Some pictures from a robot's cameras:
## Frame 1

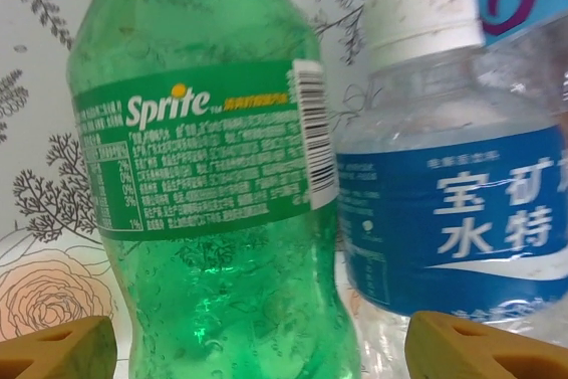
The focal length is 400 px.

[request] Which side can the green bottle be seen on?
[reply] left
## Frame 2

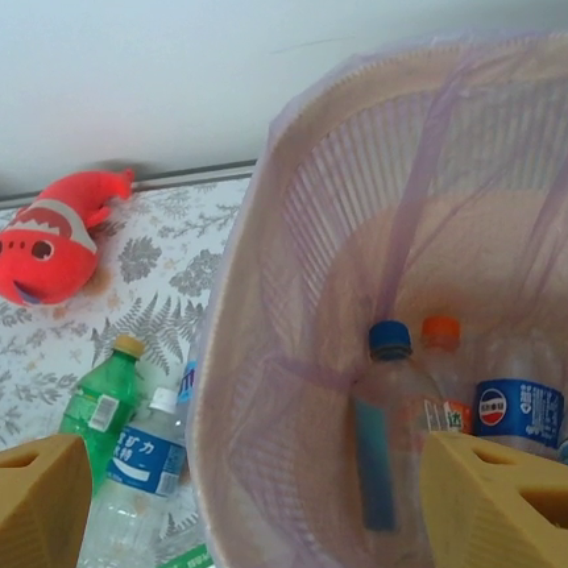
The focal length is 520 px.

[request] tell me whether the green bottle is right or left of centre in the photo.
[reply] left
